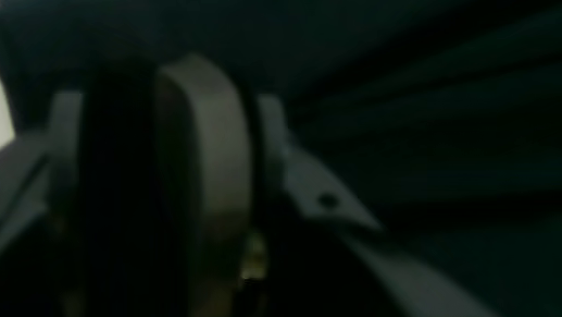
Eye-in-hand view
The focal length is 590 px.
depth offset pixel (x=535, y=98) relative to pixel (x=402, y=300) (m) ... 0.076
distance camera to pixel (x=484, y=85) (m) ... 0.144
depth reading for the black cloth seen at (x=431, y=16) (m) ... 0.139
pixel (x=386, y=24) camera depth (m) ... 0.137
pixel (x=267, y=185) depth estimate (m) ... 0.097
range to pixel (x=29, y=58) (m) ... 0.119
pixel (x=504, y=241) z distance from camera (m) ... 0.152
